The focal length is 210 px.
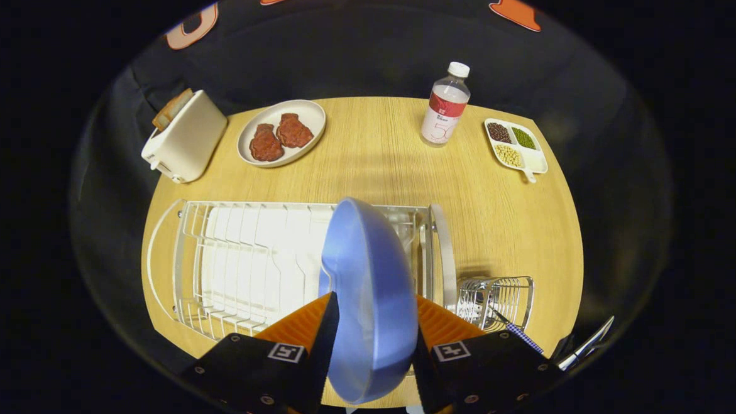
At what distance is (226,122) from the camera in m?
0.405

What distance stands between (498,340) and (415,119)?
422 mm

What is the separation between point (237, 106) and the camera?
1.594ft

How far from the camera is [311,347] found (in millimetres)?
69

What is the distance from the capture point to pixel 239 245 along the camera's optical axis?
28.6 centimetres

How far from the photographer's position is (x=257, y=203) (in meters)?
0.292

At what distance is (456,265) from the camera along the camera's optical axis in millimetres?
272

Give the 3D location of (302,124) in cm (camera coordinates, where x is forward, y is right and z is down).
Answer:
(37.0, -13.3, -19.3)

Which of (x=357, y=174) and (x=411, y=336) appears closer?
(x=411, y=336)

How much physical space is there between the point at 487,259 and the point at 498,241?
39mm

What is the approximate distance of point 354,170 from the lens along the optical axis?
0.337 m

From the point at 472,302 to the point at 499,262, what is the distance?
0.105m

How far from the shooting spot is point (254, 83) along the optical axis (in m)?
0.402

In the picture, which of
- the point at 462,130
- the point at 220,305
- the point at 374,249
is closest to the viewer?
the point at 374,249

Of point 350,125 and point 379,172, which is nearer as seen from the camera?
point 379,172

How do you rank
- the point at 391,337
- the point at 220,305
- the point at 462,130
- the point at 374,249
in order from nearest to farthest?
1. the point at 391,337
2. the point at 374,249
3. the point at 220,305
4. the point at 462,130

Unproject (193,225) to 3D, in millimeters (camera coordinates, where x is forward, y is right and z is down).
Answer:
(300, -349, 39)

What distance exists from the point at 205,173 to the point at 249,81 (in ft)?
1.030

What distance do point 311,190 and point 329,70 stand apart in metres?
0.353

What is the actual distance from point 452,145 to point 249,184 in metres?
0.390

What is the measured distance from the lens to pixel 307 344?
0.071 meters

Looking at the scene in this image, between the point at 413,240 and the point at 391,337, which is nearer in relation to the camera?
the point at 391,337

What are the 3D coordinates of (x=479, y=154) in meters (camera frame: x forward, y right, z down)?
(0.341, 0.214, -0.117)
